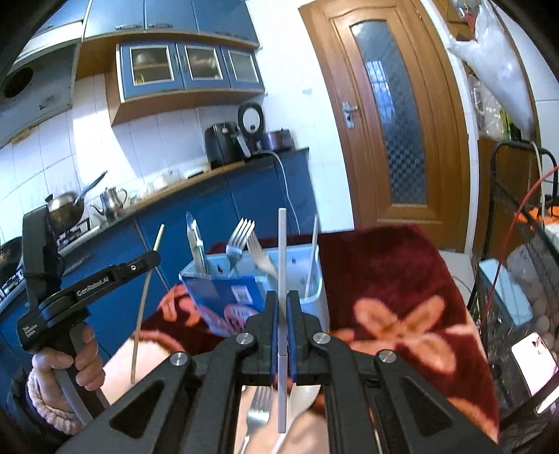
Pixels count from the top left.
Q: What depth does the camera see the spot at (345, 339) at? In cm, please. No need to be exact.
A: 26 cm.
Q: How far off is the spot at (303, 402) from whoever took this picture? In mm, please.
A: 174 mm.
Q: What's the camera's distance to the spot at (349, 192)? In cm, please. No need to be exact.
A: 142 cm.
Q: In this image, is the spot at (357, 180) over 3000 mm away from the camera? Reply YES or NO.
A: NO.
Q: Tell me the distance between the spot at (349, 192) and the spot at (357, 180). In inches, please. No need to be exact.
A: 4 in.
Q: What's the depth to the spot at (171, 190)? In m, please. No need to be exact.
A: 0.73 m.
